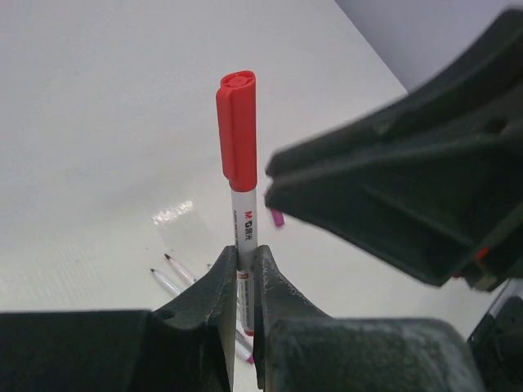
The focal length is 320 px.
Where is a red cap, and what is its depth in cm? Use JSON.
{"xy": [237, 93], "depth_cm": 9.5}
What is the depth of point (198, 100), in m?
0.425
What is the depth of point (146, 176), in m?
0.348
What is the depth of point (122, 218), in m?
0.318
